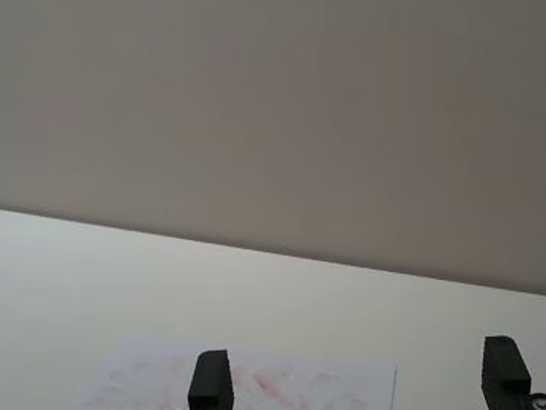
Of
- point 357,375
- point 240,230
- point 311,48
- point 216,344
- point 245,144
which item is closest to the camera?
point 357,375

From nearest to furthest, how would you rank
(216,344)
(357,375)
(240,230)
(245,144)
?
1. (357,375)
2. (216,344)
3. (245,144)
4. (240,230)

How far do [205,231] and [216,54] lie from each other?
18.1cm

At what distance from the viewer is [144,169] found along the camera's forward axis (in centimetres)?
62.4

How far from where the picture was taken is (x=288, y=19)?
1.667 feet

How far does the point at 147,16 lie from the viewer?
1.828 feet

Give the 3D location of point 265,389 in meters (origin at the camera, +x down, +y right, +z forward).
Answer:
(0.128, -0.005, 0.421)

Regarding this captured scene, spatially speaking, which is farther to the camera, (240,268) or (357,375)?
(240,268)

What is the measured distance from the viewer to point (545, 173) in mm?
473

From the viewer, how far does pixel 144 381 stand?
0.434 metres

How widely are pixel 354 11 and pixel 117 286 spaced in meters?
0.313

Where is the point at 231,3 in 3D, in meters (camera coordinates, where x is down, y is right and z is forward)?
(-0.172, -0.034, 0.523)

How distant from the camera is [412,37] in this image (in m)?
0.475

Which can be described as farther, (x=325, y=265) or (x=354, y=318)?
(x=325, y=265)

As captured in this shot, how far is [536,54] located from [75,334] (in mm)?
417

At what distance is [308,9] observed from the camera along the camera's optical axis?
0.499 m

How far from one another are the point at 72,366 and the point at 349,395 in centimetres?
20.1

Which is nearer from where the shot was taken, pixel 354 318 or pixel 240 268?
pixel 354 318

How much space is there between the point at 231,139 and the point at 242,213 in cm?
7.5

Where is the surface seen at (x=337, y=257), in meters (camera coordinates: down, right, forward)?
(0.051, 0.063, 0.579)

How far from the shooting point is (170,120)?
23.23 inches

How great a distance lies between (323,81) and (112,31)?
0.682ft

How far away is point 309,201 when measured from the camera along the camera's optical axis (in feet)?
1.861
